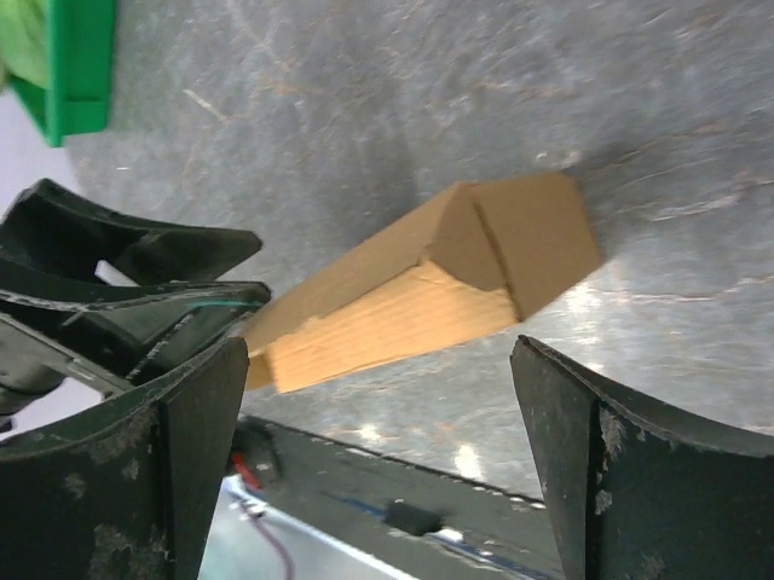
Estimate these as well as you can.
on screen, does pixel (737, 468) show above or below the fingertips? Below
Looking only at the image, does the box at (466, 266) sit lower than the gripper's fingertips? No
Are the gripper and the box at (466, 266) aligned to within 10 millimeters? No
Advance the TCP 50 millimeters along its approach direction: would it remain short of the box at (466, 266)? No
